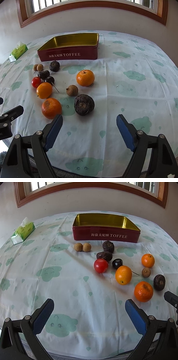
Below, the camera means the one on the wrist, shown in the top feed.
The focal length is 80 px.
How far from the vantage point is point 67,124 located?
0.148 m

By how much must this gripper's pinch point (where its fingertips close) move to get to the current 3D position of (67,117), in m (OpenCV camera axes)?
(-0.044, 0.014, 0.029)

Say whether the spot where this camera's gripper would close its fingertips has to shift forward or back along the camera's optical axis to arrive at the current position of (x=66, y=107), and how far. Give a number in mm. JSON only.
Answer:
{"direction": "forward", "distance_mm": 44}

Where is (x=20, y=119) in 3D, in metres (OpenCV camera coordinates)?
(-0.173, 0.074, 0.148)

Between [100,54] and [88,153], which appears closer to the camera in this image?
[88,153]

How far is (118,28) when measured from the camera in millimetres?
570

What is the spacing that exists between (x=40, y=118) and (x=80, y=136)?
95 millimetres

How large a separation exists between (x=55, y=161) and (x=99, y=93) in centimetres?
17.1

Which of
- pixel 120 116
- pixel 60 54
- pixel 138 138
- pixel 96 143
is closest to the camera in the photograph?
pixel 138 138

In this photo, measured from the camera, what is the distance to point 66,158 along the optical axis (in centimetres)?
10.7

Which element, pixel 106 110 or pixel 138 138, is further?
pixel 106 110

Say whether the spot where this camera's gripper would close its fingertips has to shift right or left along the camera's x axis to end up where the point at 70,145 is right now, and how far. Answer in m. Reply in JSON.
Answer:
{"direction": "left", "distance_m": 0.036}

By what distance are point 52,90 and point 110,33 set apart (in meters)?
0.540

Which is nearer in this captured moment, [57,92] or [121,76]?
[57,92]

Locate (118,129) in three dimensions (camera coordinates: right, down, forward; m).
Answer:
(0.054, 0.075, 0.136)

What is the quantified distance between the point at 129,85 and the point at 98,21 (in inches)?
26.64

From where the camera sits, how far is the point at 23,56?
38.3 centimetres

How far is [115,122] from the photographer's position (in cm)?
14.5

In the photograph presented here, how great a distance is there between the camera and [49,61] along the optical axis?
0.291 meters

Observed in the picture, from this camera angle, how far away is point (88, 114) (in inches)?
6.25

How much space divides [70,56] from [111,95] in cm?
19.3

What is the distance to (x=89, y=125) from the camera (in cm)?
14.5

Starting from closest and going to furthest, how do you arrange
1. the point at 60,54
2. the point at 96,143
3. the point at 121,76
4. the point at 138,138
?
the point at 138,138 < the point at 96,143 < the point at 121,76 < the point at 60,54

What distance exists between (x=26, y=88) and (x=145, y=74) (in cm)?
38.2

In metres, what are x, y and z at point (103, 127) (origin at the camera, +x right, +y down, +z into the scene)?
(0.027, 0.071, 0.141)

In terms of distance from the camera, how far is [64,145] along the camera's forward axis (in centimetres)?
12.3

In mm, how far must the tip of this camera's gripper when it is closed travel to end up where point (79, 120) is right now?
37
